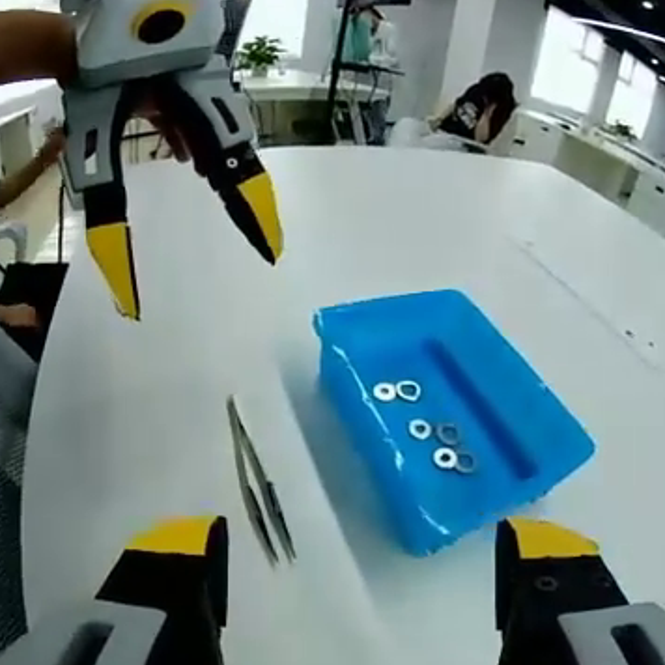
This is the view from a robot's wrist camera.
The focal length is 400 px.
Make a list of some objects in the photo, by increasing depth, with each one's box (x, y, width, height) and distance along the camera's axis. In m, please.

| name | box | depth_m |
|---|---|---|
| metal tweezers | [226, 396, 69, 168] | 0.236 |
| blue plastic tray | [314, 290, 280, 265] | 0.251 |
| green potted plant | [237, 35, 47, 42] | 2.325 |

